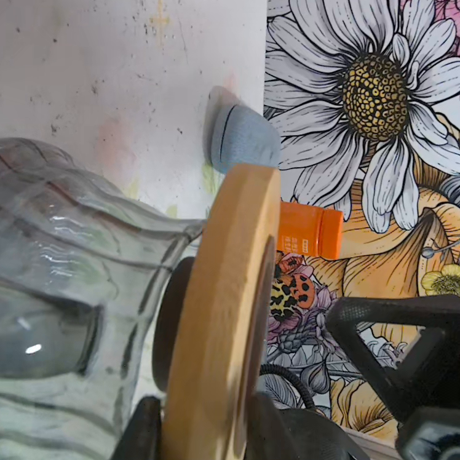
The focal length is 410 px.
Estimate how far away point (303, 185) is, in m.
0.598
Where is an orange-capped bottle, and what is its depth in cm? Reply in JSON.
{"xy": [310, 225], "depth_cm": 44.5}
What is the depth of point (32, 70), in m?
0.179
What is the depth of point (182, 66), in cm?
30.3
